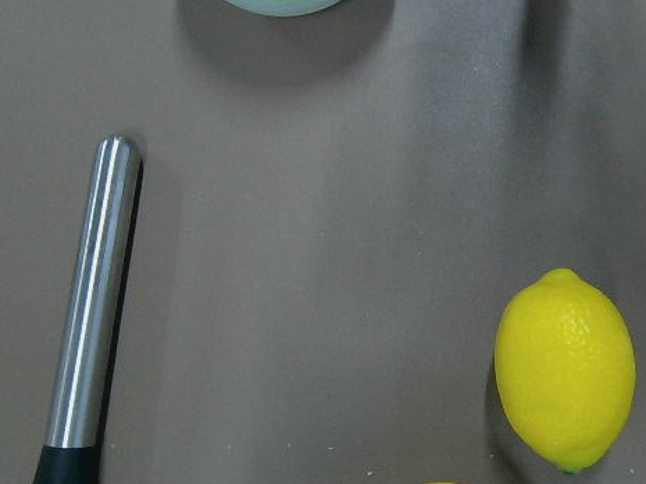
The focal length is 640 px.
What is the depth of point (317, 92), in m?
0.381
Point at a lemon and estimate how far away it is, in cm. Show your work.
Pixel: (563, 353)
Opposite edges: (506, 309), (623, 426)
Size in pixels = √((623 − 506)² + (426 − 309)²) = 165 px
Real size ≈ 7.3 cm
Distance from the camera = focal length × real size / size in pixels = 640 × 7.3 / 165 = 28.3 cm
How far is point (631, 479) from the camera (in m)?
0.328
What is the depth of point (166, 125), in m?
0.386
